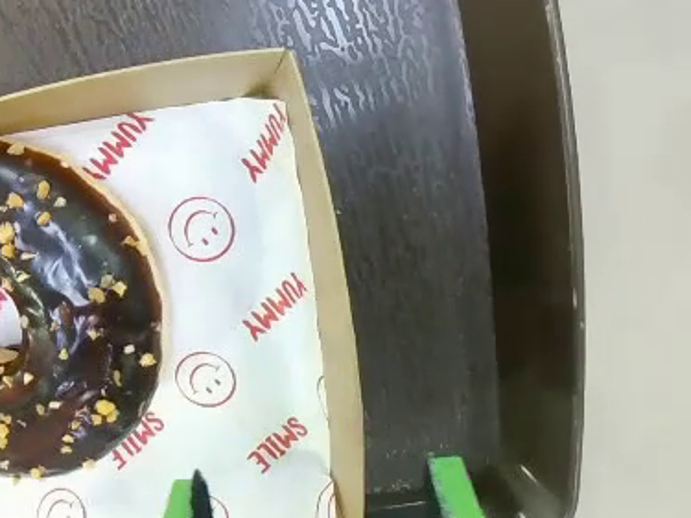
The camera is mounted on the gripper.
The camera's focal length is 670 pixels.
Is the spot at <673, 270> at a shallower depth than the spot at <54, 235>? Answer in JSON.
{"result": false}

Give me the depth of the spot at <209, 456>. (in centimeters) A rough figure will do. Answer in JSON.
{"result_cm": 17}

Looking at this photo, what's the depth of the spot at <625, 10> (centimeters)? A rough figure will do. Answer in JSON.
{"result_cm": 37}

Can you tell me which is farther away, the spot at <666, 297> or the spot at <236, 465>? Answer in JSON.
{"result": "spot at <666, 297>"}

